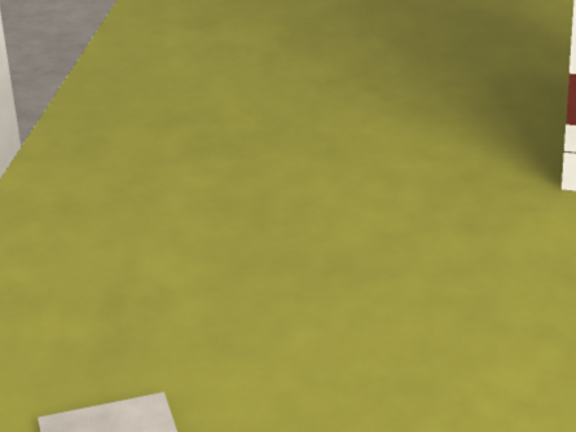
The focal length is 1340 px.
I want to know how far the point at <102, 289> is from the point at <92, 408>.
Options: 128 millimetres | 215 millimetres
128 millimetres
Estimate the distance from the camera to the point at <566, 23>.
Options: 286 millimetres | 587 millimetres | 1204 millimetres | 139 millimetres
1204 millimetres
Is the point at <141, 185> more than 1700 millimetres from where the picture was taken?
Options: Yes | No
No
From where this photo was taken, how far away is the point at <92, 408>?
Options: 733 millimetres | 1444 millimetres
733 millimetres
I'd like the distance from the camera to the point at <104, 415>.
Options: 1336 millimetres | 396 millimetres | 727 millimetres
727 millimetres
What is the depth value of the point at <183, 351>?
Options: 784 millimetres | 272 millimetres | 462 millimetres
784 millimetres
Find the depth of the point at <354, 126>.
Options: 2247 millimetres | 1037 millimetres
1037 millimetres
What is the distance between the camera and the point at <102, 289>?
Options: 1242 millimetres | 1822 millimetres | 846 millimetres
846 millimetres
